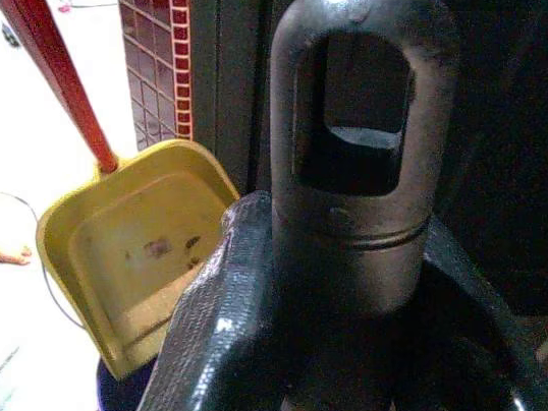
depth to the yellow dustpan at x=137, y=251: 62.3 centimetres
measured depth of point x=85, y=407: 82.5 centimetres
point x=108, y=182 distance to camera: 55.2 centimetres
